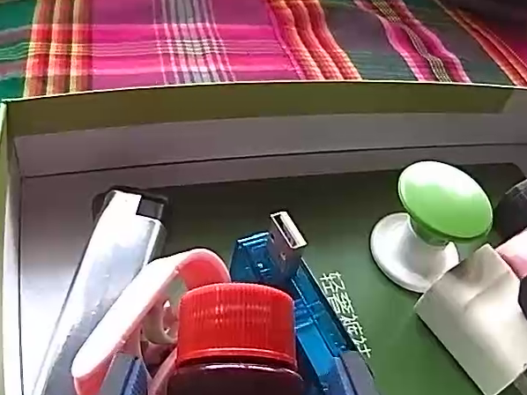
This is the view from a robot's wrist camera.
[request] Which way could the white plug slide in the image and risk hitting the blue USB adapter, left or right?
[reply] Left
[request] Putting the silver lighter and the white plug in a lunchbox without changing their sideways order in the image, on which side does the white plug end up: right or left?
[reply] Right
[request] Which side of the blue USB adapter, left or right, should a spoon go if it must sit between the blue USB adapter and the green-topped knob in the picture?
[reply] Right
[request] If the red cap at column 236, row 325 is dragged toward the silver lighter, which side of the red cap at column 236, row 325 trails, left or right?
[reply] Right
[request] Turn the image upside down: which of the white plug or the blue USB adapter would now appear higher?
[reply] The white plug
[request] In a horizontally flipped copy of this photo, is the red cap at column 236, row 325 to the right or left of the green-topped knob?
[reply] Right
